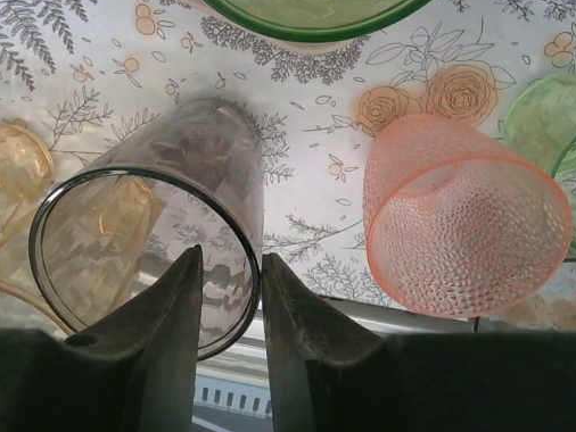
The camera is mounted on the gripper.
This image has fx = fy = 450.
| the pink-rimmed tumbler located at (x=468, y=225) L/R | right |
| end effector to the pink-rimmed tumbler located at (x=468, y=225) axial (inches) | 2.4 |
